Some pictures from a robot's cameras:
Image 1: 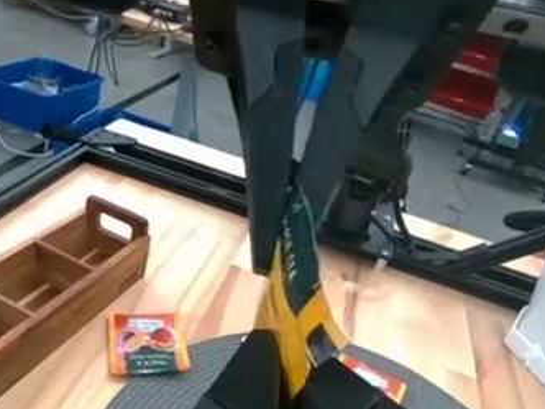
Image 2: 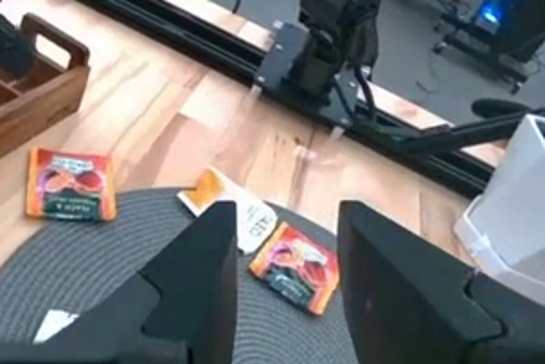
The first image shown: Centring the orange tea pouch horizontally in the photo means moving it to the right.
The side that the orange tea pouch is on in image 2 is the left.
